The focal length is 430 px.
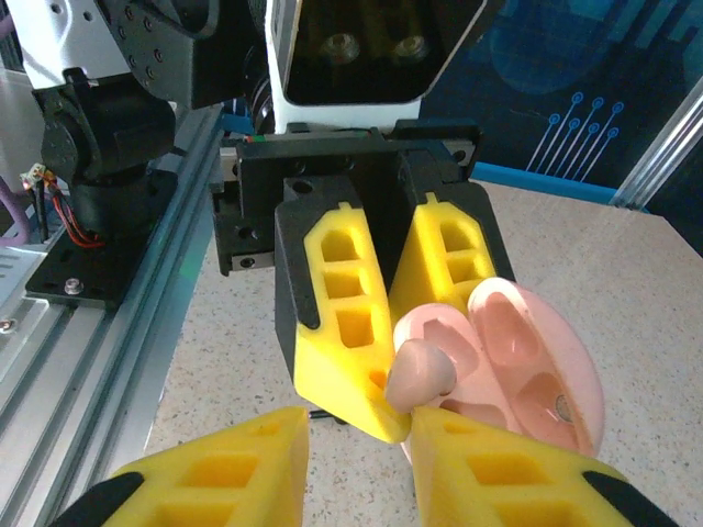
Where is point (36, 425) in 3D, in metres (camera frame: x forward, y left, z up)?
(0.272, 0.202, -0.101)

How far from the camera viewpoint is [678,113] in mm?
689

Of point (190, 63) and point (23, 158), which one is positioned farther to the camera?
point (23, 158)

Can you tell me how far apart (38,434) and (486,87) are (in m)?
0.680

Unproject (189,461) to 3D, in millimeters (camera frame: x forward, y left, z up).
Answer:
(68, 26, -31)

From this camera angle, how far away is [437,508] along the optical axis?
6.9cm

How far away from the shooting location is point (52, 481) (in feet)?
0.826

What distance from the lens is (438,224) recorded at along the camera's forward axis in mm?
130

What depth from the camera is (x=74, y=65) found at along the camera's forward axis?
0.932 feet

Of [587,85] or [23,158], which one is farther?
[587,85]

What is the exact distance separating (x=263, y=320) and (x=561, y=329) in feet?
1.005

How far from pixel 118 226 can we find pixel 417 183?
0.337 m

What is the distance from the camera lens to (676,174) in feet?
2.381

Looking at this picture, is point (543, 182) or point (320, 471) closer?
point (320, 471)

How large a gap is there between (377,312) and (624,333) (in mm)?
471

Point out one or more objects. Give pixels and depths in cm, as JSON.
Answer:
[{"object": "earbud", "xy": [419, 371], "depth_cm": 8.8}]

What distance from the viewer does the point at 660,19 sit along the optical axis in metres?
0.601

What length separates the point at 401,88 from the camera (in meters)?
0.117
